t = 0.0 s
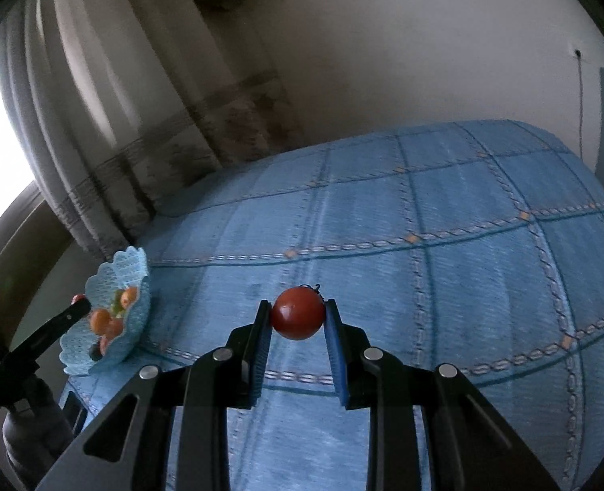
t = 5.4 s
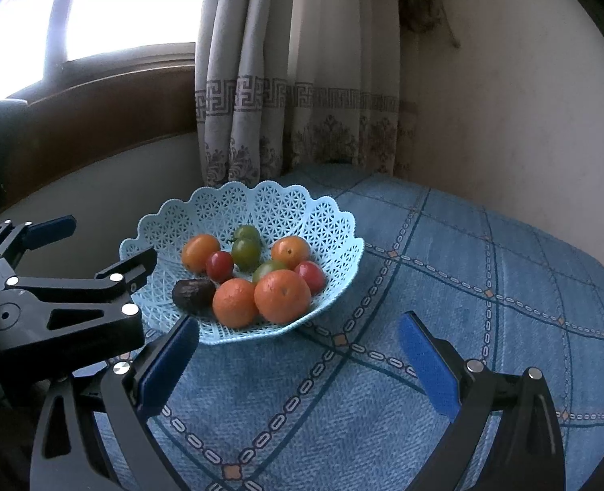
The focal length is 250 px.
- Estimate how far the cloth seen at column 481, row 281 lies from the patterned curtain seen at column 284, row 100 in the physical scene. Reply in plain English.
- 38.8 centimeters
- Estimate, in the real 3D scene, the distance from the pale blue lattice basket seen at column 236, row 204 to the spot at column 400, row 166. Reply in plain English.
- Close to 98.4 centimeters.
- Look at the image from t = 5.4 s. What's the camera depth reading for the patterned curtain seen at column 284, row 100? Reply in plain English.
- I'd say 35.6 centimeters.
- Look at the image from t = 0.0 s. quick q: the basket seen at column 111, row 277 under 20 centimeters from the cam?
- No
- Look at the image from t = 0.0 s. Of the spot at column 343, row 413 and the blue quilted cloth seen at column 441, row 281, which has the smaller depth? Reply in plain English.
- It looks like the spot at column 343, row 413 is nearer.
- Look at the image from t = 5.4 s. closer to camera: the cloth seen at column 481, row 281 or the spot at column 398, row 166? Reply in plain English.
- The cloth seen at column 481, row 281 is in front.
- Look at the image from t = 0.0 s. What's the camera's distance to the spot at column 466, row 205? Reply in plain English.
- Somewhere near 21.7 centimeters.
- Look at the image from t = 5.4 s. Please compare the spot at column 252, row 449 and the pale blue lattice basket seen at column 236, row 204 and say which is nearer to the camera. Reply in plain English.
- The spot at column 252, row 449 is nearer.
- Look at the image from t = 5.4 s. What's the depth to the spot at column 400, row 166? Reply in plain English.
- Around 104.7 centimeters.
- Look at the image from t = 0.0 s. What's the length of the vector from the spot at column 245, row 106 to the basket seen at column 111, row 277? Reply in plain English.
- They're about 64.2 centimeters apart.
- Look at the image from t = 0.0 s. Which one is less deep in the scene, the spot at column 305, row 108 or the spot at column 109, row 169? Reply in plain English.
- The spot at column 109, row 169, by the look of it.
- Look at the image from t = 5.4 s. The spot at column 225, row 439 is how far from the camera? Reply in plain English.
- About 11.3 centimeters from the camera.
